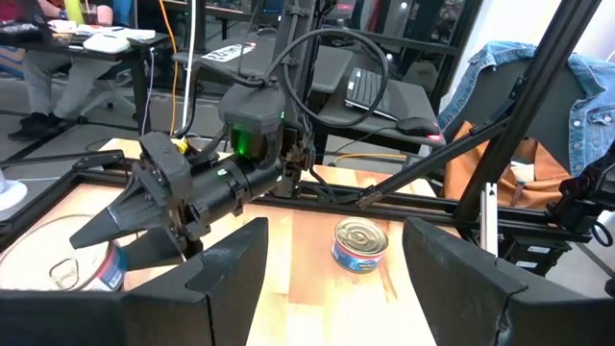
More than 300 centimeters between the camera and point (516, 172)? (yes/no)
no
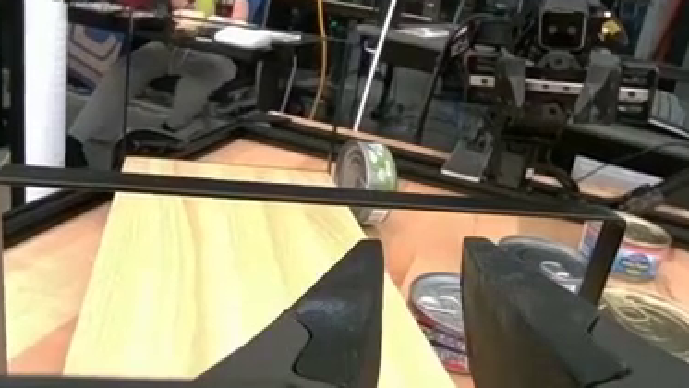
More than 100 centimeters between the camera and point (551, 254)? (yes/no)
no
